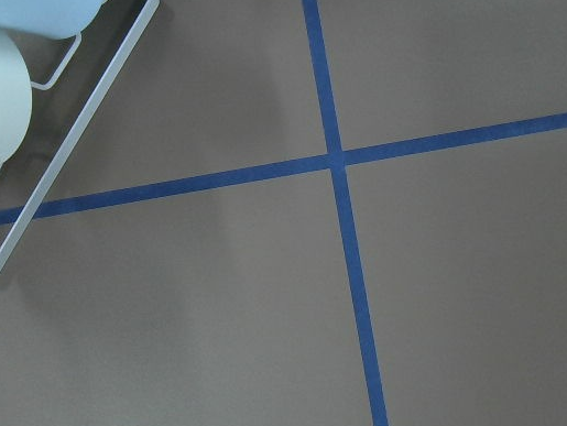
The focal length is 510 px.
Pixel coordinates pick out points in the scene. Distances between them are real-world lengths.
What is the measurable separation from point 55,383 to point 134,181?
0.15m

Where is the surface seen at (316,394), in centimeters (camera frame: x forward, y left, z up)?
(34.4, -2.2, -12.3)

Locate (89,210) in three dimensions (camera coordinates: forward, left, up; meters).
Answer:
(0.353, 0.131, 0.001)

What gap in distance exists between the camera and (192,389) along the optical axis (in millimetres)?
349

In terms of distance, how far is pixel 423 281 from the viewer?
340 millimetres

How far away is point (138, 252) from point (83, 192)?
5.5 cm

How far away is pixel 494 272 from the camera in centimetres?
33.7

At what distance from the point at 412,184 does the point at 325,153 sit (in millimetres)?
62

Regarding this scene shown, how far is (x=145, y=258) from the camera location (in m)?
0.35

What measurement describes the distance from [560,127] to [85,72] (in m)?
0.32

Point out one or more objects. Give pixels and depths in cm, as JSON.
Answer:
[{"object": "cup rack", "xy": [94, 99], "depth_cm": 34.3}]

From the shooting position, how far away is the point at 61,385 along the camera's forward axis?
13.93 inches

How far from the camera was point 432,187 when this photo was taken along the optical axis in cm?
34.0

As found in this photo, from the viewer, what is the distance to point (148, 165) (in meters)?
0.35

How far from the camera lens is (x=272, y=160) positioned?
0.35 m
